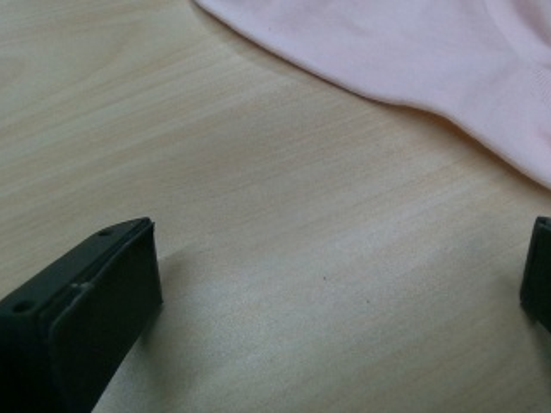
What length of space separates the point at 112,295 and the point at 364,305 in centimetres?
5.7

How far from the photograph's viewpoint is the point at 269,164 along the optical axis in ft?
0.38

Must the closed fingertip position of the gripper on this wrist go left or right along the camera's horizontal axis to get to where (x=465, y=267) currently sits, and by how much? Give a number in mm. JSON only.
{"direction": "right", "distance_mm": 33}

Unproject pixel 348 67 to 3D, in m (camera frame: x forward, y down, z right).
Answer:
(0.132, -0.050, 0.026)

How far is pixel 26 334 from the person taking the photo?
0.06m

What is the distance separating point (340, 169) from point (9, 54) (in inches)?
5.28

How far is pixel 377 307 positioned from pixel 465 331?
22 millimetres

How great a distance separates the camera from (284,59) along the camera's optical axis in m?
0.14

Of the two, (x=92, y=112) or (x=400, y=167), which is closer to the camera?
(x=400, y=167)

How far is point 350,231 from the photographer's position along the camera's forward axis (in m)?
0.10

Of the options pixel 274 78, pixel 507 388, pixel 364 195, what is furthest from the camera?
pixel 274 78

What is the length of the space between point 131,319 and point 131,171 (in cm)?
5.7

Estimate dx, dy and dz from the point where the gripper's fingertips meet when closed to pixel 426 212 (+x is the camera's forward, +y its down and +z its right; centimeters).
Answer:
(-0.8, -0.6, 2.5)

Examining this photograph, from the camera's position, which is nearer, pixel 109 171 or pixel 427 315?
pixel 427 315

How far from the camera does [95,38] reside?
15.0 cm

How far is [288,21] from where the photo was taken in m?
0.15

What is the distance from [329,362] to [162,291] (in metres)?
0.05

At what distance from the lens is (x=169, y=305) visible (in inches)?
3.94

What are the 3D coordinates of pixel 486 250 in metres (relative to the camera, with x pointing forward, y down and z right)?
(0.098, 0.012, 0.058)

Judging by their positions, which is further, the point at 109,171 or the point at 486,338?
the point at 109,171

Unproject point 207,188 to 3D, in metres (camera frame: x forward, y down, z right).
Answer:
(0.115, -0.005, -0.020)

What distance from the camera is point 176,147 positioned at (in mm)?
124

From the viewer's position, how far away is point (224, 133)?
12.4cm

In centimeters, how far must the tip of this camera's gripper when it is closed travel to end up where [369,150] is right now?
2.8

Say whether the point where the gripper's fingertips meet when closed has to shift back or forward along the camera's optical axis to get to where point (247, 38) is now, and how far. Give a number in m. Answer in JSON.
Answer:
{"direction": "forward", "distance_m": 0.032}

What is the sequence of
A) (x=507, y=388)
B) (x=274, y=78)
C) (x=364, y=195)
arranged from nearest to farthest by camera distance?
(x=507, y=388) → (x=364, y=195) → (x=274, y=78)

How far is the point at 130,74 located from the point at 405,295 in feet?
0.40
